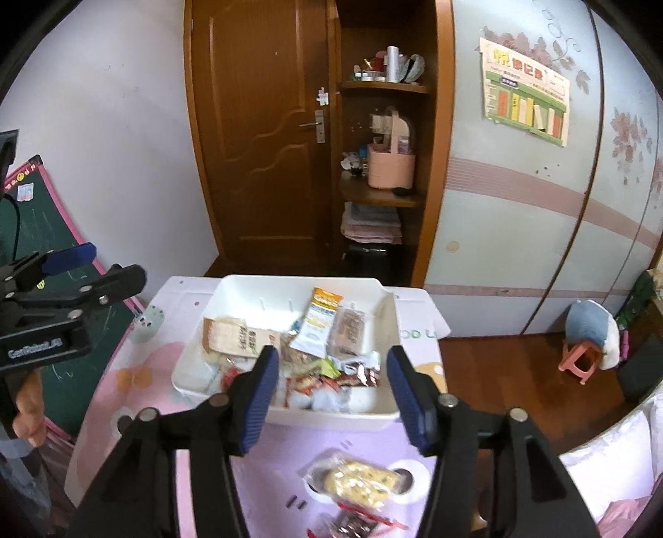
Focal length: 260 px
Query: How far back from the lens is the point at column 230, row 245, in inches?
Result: 68.3in
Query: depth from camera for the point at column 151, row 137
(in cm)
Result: 86.1cm
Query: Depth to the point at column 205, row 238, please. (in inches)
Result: 61.6in
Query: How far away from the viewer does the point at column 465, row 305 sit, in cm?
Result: 107.7cm
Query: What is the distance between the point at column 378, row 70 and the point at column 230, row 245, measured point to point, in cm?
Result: 148.2cm
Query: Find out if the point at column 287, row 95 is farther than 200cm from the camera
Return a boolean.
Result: false
